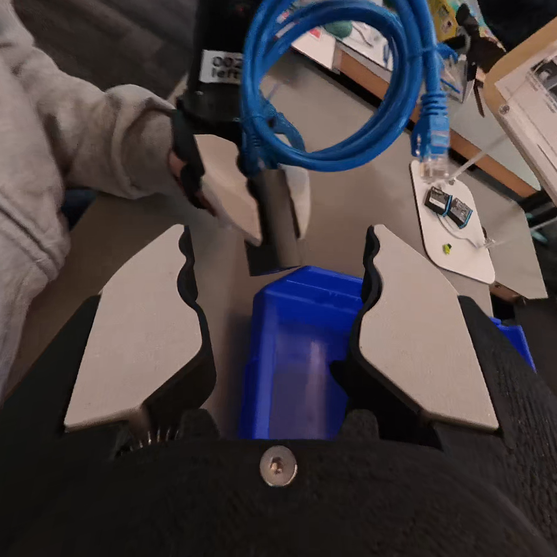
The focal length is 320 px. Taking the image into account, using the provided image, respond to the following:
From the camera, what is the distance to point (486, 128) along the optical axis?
689 millimetres

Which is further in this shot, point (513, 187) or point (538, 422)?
point (513, 187)

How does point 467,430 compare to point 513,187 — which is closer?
point 467,430

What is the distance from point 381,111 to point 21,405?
172 mm

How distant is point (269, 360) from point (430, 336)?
20.4 cm

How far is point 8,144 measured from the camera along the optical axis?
17.2cm

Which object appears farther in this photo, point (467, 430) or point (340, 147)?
point (340, 147)

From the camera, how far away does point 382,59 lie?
1.878 ft

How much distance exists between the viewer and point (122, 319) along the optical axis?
83 mm

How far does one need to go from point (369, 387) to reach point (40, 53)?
0.376 m

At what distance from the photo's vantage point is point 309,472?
53 millimetres

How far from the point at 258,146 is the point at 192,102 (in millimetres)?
78

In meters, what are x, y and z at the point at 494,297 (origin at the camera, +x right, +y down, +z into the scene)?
(0.405, 0.033, 0.597)

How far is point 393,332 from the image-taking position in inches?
3.11

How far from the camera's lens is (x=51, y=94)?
256mm

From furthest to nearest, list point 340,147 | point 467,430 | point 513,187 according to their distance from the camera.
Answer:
point 513,187 → point 340,147 → point 467,430

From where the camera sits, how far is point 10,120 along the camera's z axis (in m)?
0.176

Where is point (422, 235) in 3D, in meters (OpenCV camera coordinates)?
(0.236, -0.073, 0.511)

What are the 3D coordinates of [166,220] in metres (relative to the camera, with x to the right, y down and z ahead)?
(-0.116, -0.062, 0.325)

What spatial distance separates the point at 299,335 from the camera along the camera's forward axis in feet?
1.141

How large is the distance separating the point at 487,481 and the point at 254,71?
197mm

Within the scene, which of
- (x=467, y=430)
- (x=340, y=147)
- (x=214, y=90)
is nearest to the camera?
(x=467, y=430)

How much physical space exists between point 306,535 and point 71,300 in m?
0.280
